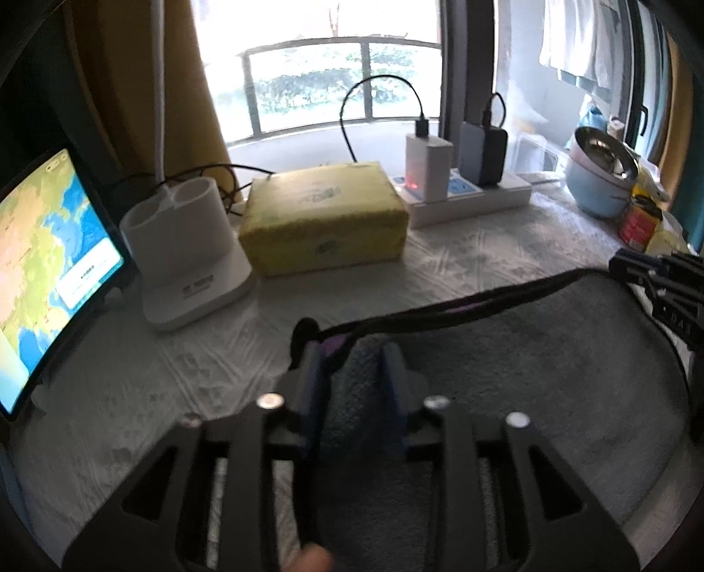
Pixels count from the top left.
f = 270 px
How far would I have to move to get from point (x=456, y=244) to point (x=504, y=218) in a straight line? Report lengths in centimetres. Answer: Roughly 9.2 cm in a straight line.
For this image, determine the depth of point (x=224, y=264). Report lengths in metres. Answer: Around 0.203 m.
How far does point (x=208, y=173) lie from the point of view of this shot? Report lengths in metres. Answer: It's 0.239 m away.
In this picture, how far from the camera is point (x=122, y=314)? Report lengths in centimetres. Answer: Roughly 18.0 cm from the viewpoint.
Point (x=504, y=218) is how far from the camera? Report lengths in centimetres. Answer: Around 25.9 cm.
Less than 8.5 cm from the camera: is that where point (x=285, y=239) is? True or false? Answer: False.
